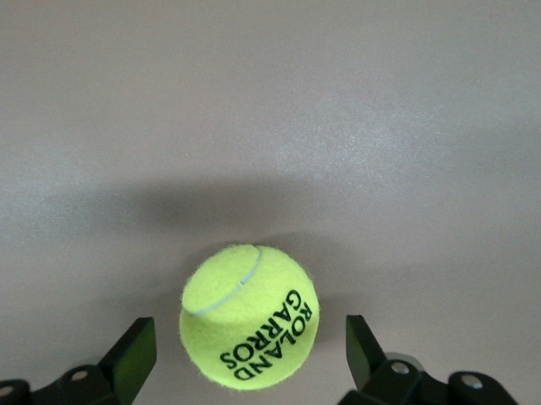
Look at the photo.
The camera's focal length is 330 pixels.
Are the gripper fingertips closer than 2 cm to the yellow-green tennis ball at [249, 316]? no
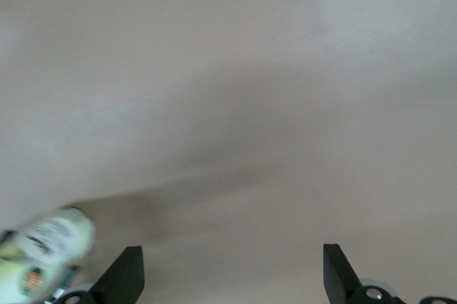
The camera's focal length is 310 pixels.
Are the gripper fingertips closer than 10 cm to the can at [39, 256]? no
